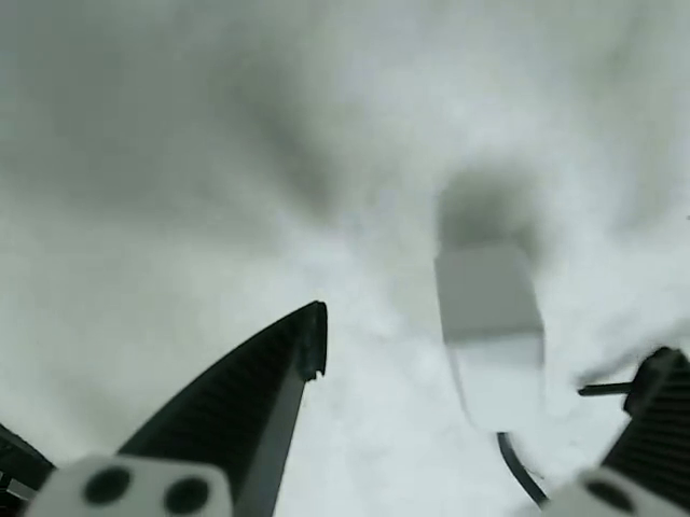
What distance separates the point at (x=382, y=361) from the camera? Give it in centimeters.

About 18.6 cm from the camera.

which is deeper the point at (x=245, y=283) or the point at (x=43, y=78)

The point at (x=245, y=283) is the farther one.

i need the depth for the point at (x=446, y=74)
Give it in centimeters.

I'd estimate 12.2 cm.

